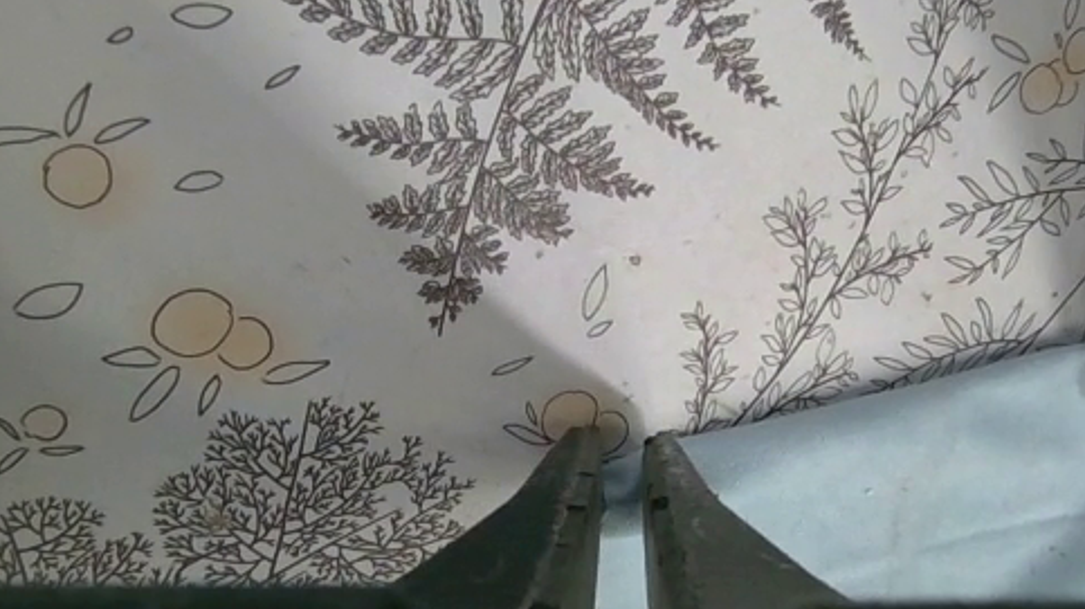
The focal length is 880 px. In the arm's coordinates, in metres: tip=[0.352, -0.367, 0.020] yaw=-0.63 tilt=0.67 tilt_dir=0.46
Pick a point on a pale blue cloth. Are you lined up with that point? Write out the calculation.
Pale blue cloth: at (998, 479)
Spot straight below the gripper: (609, 439)
Error right in the image ≈ 0.085 m
Error up in the image ≈ -0.020 m
Image right, in the arm's axes = (cos(yaw), sin(yaw)) = (cos(-0.63), sin(-0.63)) = (0.808, -0.589)
Image up, in the arm's axes = (-sin(yaw), cos(yaw)) = (0.589, 0.808)
Move = error right × image right + error up × image up = 0.085 × (0.808, -0.589) + (-0.020) × (0.589, 0.808) = (0.057, -0.066) m
Target = tip + move = (0.352, -0.367) + (0.057, -0.066) = (0.409, -0.433) m
Length of the move = √(0.057² + (-0.066)²) = 0.087 m
Lined up (within 0.02 m)? 0.087 ≥ 0.02, so no
